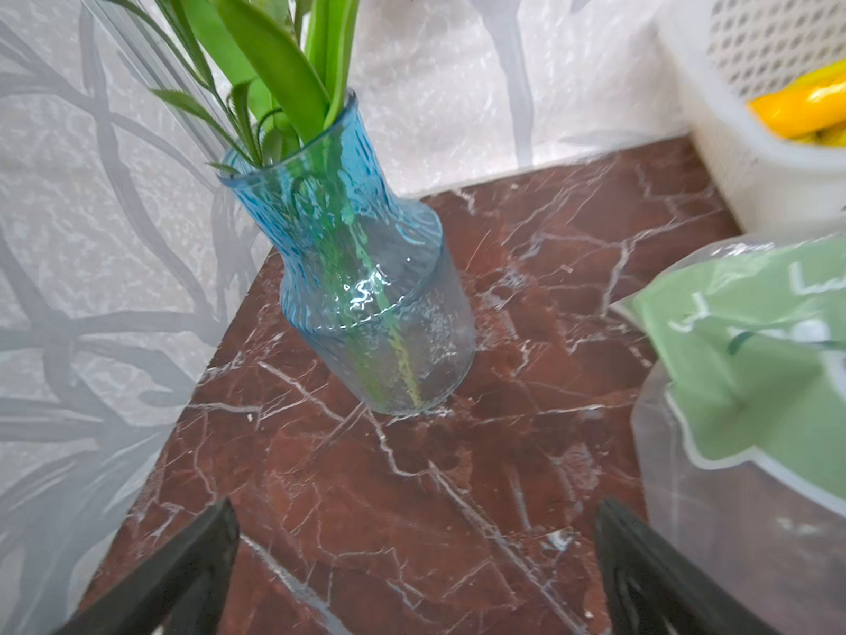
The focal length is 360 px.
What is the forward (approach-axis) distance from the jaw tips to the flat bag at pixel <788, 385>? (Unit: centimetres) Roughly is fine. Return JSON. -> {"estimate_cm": 7}
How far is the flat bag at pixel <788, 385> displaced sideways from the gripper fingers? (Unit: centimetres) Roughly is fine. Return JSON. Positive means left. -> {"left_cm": -17}
